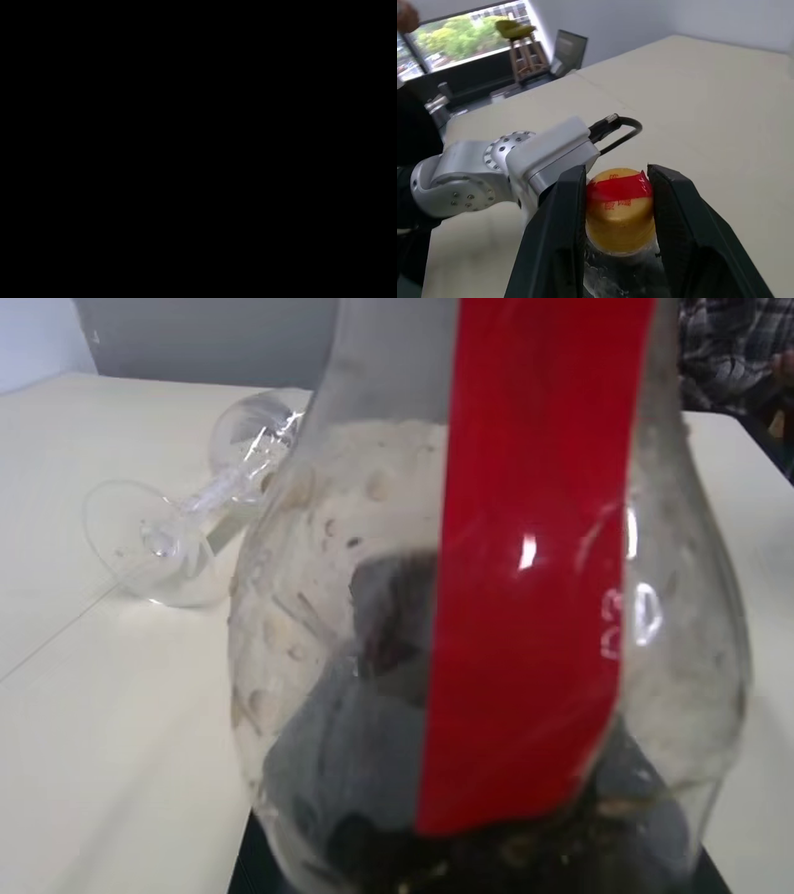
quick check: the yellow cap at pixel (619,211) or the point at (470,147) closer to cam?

The yellow cap at pixel (619,211)

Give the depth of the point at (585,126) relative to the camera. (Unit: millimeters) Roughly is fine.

About 133 mm

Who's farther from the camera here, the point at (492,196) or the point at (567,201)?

The point at (492,196)

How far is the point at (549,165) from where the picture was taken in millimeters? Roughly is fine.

About 128 mm

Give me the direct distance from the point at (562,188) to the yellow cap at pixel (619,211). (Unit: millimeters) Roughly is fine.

About 23 mm

